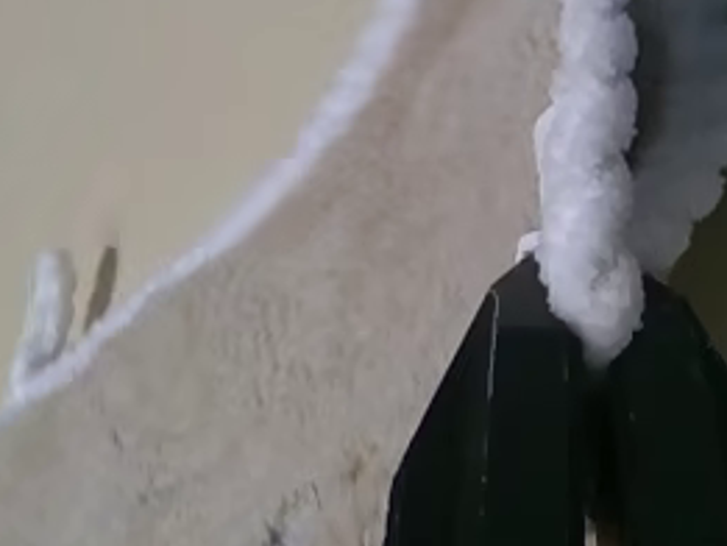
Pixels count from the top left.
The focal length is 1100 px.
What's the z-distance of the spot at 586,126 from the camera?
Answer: 12.0 cm.
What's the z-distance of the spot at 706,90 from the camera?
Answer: 13.8 cm.
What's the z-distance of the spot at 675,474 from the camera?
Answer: 8.7 cm.
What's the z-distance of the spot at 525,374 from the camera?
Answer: 9.9 cm.
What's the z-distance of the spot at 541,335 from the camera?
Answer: 10.5 cm.
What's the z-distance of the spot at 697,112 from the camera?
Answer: 13.6 cm.
